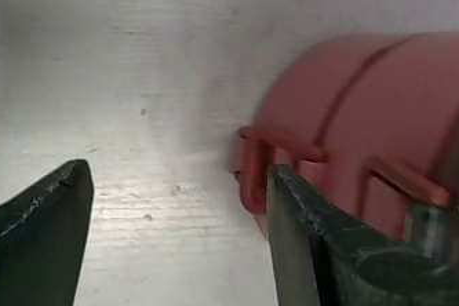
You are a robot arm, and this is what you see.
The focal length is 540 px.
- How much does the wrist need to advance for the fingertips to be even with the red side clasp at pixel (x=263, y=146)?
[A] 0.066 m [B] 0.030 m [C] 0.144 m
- [A]
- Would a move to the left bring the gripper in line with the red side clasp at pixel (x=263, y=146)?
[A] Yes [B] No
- [B]
